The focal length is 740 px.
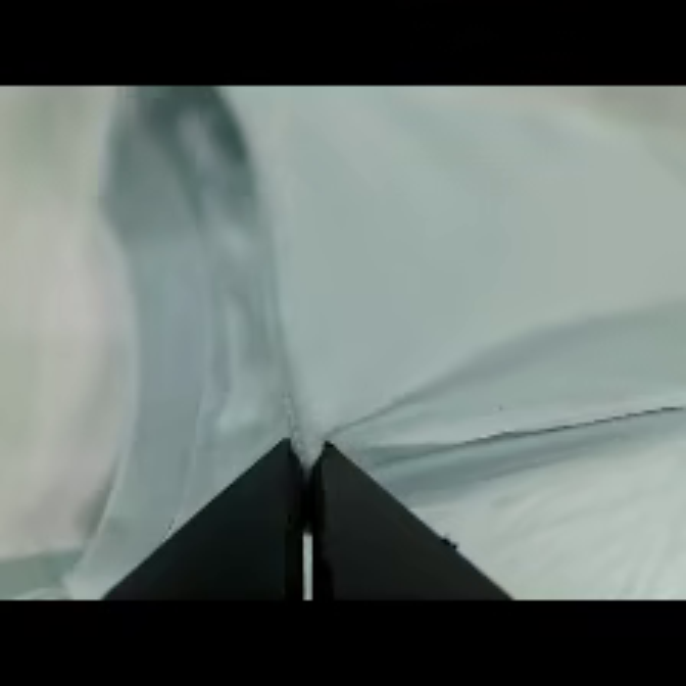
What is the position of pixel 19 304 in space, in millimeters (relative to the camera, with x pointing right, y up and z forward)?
(-88, 15, 216)

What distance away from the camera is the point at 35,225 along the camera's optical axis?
20.9cm

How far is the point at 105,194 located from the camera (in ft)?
0.710

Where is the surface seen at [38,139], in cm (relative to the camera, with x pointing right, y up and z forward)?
(-7.7, 5.9, 20.1)

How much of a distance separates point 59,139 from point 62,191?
0.047 ft

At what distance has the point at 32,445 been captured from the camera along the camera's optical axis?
23.3 cm

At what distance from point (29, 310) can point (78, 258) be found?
0.021 metres

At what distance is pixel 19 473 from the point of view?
0.234m

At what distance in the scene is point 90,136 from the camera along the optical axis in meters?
0.207

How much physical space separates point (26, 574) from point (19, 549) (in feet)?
0.034

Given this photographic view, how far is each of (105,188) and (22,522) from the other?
112 mm

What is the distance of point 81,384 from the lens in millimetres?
233

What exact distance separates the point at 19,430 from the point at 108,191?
3.11 inches

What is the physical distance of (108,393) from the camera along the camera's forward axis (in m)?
0.239

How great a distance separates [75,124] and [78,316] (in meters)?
0.057

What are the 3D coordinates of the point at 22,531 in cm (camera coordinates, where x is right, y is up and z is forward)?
(-9.8, -5.8, 24.2)

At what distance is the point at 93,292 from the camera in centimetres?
22.5

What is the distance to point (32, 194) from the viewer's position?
0.207m
